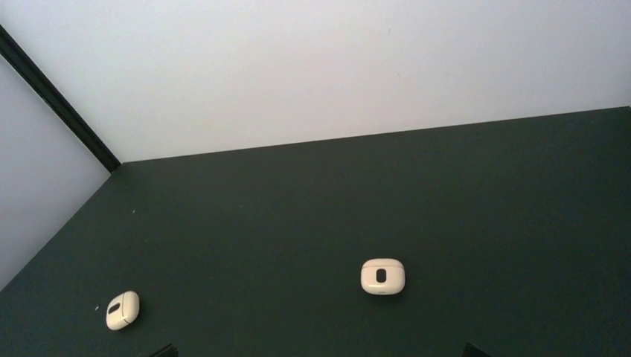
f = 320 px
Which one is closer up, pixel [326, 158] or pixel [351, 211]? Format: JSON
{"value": "pixel [351, 211]"}
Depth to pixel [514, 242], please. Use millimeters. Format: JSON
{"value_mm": 399}
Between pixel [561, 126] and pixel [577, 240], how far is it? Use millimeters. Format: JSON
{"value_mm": 236}
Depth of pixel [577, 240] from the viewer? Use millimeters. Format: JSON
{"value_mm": 379}
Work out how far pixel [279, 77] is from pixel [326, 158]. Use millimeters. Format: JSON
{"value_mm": 179}
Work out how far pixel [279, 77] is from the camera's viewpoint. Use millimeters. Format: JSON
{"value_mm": 618}
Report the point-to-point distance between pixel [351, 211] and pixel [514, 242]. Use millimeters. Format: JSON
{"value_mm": 223}
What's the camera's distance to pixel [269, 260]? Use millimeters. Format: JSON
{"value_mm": 486}
